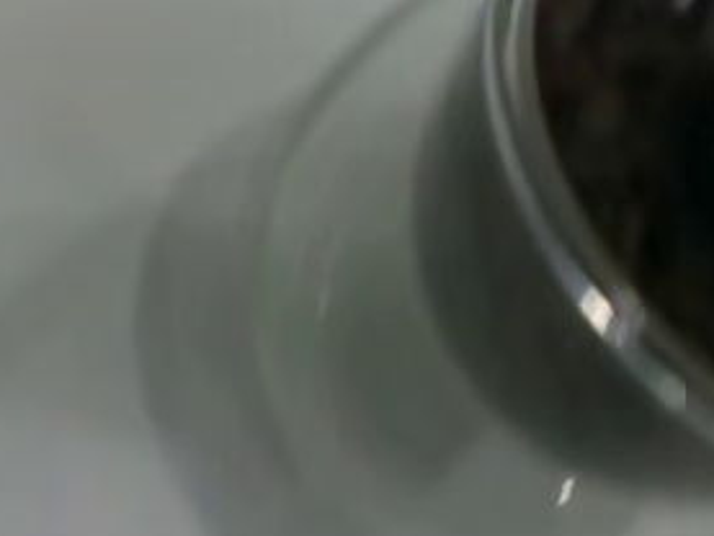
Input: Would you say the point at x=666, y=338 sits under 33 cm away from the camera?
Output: Yes.
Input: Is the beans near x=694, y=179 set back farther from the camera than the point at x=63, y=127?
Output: No.
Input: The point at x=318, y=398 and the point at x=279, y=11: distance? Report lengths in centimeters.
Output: The distance is about 7.1 cm.
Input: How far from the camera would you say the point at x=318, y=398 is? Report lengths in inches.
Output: Close to 9.4 in.
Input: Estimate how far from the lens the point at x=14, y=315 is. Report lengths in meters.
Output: 0.224 m or so.
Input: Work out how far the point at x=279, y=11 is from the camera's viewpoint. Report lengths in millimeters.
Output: It's about 270 mm away.
